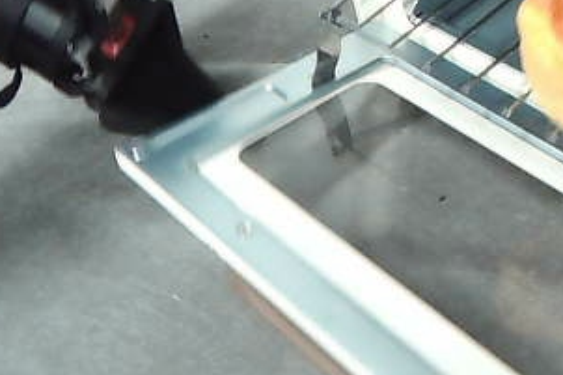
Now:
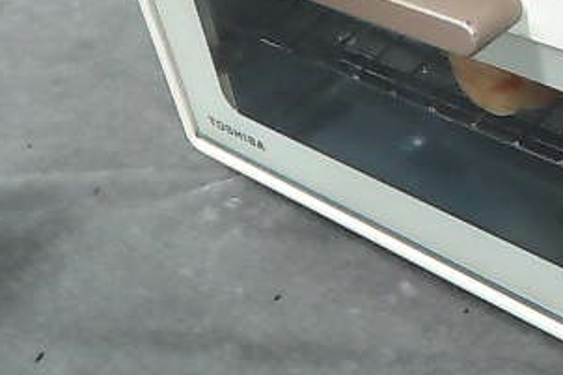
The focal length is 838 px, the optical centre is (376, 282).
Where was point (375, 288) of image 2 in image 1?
[546, 197]
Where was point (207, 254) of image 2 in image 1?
[374, 152]
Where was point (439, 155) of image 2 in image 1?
out of view
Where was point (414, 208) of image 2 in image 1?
out of view
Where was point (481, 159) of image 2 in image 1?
out of view
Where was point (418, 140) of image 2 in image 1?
out of view
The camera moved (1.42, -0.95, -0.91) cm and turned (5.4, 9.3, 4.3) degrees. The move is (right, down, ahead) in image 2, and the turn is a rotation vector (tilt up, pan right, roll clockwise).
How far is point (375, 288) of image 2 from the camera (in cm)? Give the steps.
In image 1: (546, 197)
Lens distortion: small
Without the rotation = (546, 197) rotated by (-5.4, -9.3, -4.3) degrees = (403, 270)
Disparity in x = 403 − 375 = 28 px
Pixels from centre = 403 − 376 = 27 px
Depth = (focal length × move right − pixels from centre × move ahead) ÷ disparity = (838 × 1.42 − 27 × (-0.91)) ÷ 28 = (1189.96 − (-24.57)) ÷ 28 = 1214.53 ÷ 28 = 43.4 cm
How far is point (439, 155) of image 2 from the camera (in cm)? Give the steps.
In image 1: out of view, so can't triangulate
Depth by eye ≈ 45.5 cm
